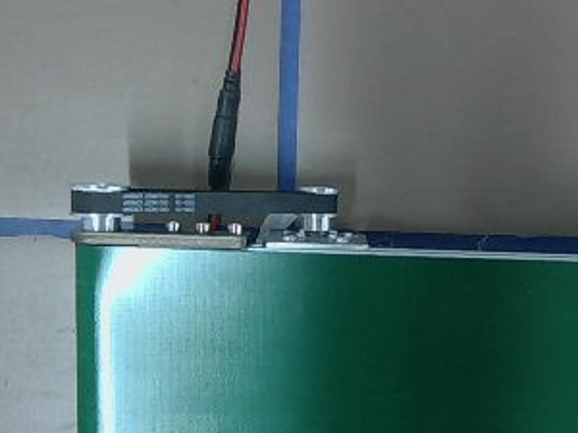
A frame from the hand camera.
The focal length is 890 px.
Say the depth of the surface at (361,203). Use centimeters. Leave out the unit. 47.5
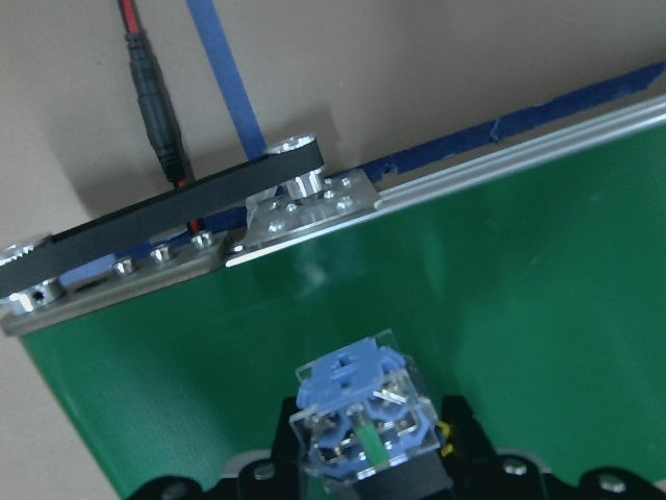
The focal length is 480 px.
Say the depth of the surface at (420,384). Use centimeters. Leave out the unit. 14.1
